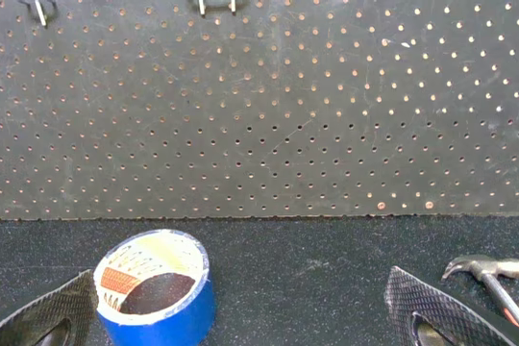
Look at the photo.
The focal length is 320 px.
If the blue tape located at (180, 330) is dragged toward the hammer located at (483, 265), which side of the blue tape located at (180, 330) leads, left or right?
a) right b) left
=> a)
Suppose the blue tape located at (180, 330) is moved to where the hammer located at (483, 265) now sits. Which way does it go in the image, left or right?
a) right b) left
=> a)
